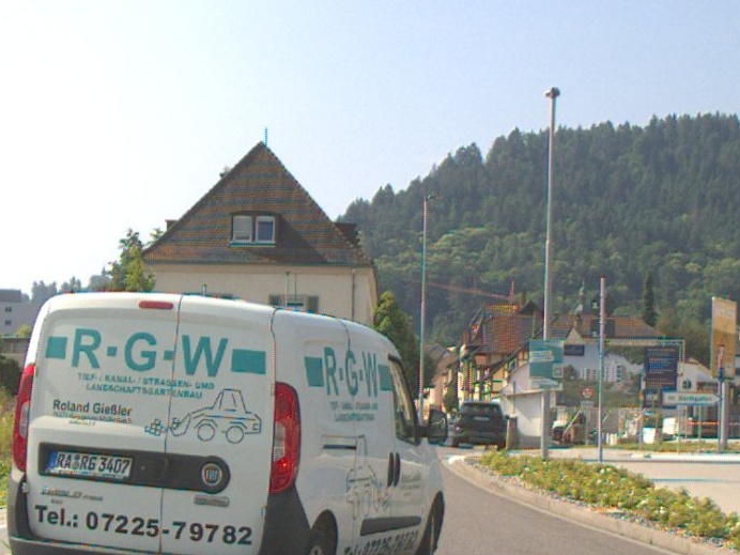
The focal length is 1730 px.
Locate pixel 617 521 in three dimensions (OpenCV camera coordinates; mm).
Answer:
(2624, 2474, 18492)

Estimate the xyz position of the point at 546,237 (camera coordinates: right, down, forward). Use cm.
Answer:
(308, -64, 3068)

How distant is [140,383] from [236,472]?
702 mm

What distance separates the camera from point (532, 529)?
17.7 meters

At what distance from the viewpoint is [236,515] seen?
895cm

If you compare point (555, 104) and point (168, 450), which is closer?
point (168, 450)

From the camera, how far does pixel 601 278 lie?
98.3ft

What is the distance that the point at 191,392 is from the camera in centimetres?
904

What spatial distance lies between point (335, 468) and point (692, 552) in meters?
7.33

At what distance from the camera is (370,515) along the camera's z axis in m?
10.5

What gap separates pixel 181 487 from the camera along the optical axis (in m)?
8.98

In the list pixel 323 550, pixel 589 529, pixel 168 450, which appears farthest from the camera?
pixel 589 529

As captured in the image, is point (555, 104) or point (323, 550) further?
point (555, 104)

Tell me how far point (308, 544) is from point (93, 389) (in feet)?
4.76

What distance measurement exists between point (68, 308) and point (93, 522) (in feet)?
3.66

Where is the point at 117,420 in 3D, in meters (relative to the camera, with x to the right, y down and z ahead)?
(-1.34, 0.72, 9.08)

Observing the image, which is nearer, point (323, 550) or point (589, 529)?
point (323, 550)

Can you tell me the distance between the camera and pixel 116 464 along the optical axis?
352 inches

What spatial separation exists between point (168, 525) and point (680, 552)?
8.34m

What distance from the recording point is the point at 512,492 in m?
23.6

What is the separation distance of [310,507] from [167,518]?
0.82m

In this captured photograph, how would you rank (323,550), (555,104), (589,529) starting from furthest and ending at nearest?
(555,104), (589,529), (323,550)

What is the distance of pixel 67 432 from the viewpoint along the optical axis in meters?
9.19
